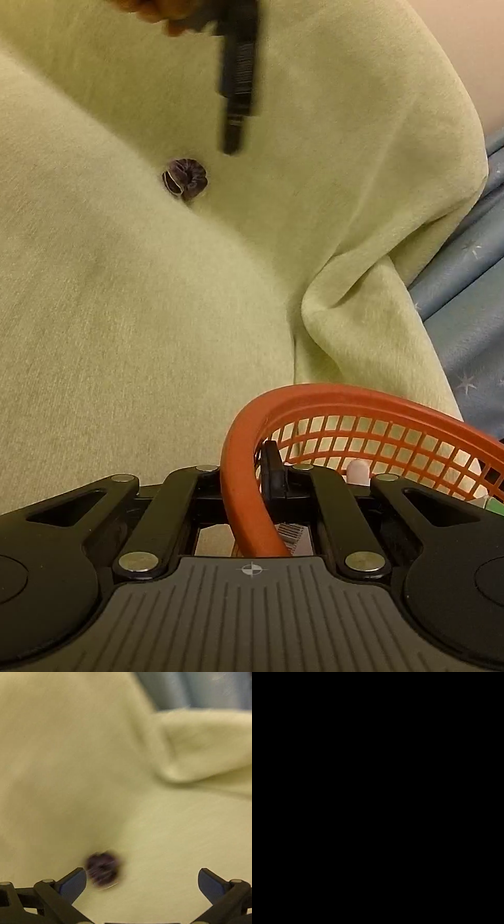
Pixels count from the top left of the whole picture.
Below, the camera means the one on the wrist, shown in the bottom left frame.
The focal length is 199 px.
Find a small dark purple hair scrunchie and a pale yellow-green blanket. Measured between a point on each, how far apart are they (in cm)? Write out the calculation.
Small dark purple hair scrunchie: at (103, 869), depth ≈ 28.8 cm
Pale yellow-green blanket: at (42, 774), depth ≈ 21.5 cm
Gap in the image plane ≈ 14.5 cm
Depth gap = 28.8 - 21.5 = 7.3 cm
Straight-line distance = √(gap in the image plane² + depth gap²) = √(14.5² + 7.3²) = 16.2 cm
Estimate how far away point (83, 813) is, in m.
0.291
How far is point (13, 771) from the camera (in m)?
0.176
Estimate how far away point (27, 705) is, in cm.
17.0
